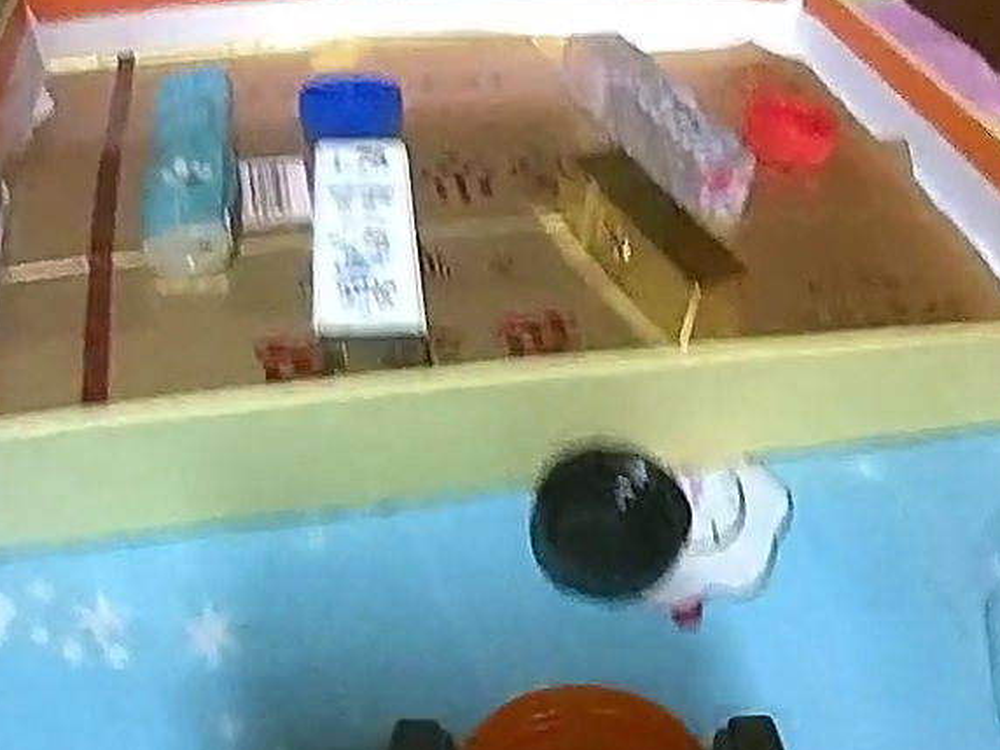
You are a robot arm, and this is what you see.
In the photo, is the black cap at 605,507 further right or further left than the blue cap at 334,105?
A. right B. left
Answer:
A
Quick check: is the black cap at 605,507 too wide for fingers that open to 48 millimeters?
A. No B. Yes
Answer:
A
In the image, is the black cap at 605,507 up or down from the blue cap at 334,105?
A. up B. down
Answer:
B
